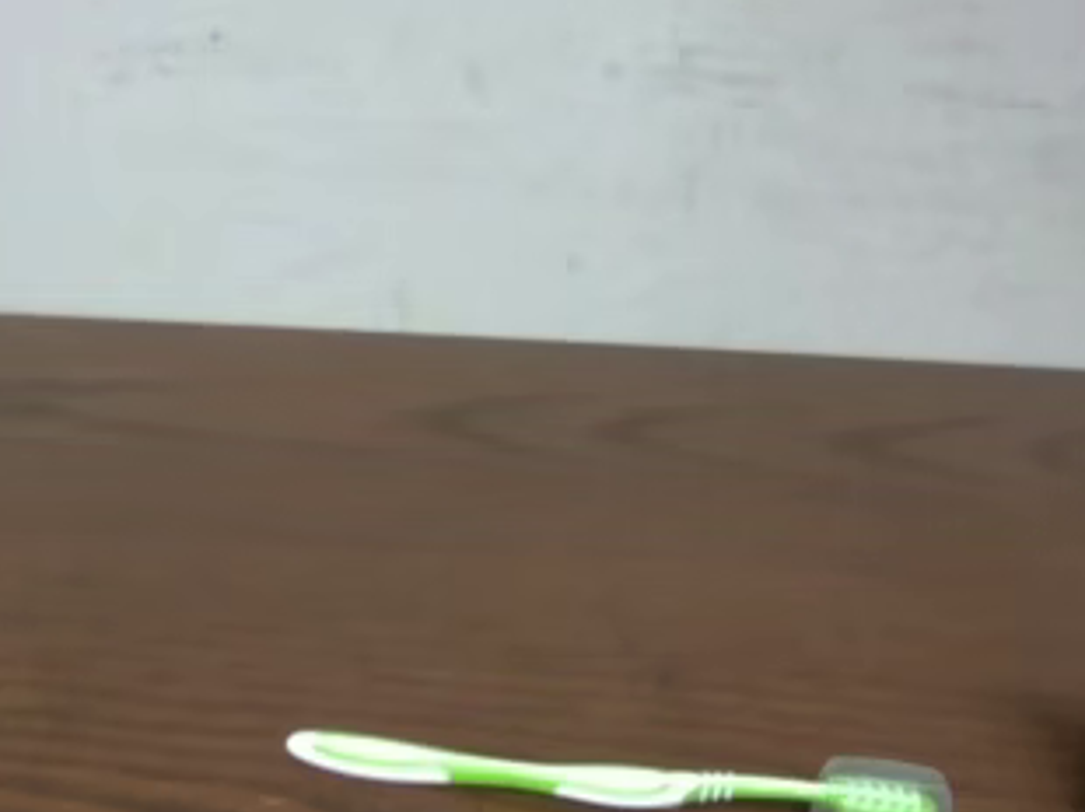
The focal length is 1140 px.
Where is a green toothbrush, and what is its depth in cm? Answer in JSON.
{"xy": [883, 796], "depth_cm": 31.5}
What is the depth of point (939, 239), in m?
0.592
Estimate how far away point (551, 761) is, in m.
0.350
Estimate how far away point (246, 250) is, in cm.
58.8
